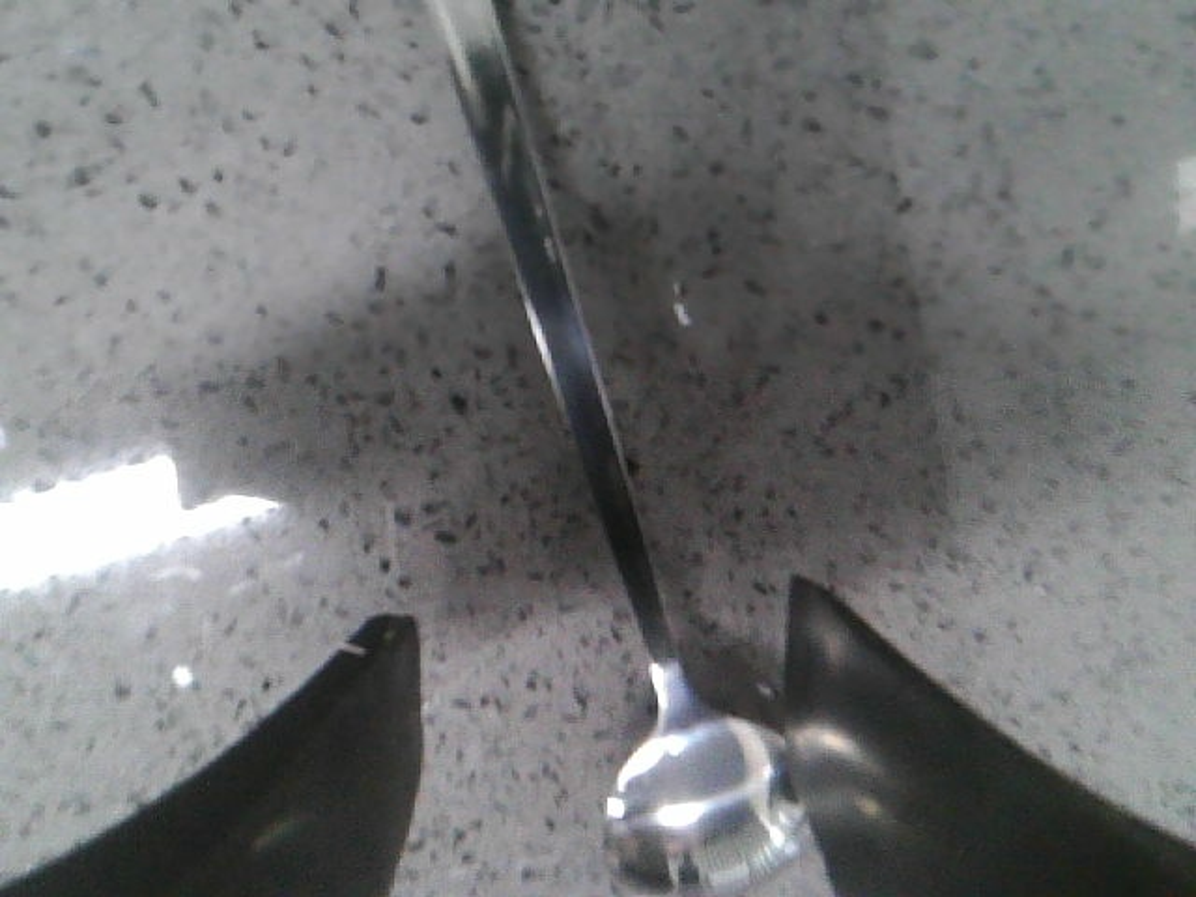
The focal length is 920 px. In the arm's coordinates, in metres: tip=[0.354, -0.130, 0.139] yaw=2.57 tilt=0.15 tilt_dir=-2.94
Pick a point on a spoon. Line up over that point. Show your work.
Spoon: at (703, 817)
Spot straight below the gripper: (593, 582)
Gap right in the image ≈ 0.018 m
Gap up in the image ≈ -0.047 m
Image right, in the arm's axes = (cos(yaw), sin(yaw)) = (cos(2.57), sin(2.57)) = (-0.841, 0.541)
Image up, in the arm's axes = (-sin(yaw), cos(yaw)) = (-0.541, -0.841)
Move = gap right × image right + gap up × image up = 0.018 × (-0.841, 0.541) + (-0.047) × (-0.541, -0.841) = (0.010, 0.049) m
Target = tip + move = (0.354, -0.130) + (0.010, 0.049) = (0.364, -0.081) m
Distance to move = √(0.010² + 0.049²) = 0.050 m
Lined up before moving (within 0.02 m)? 0.050 ≥ 0.02, so no
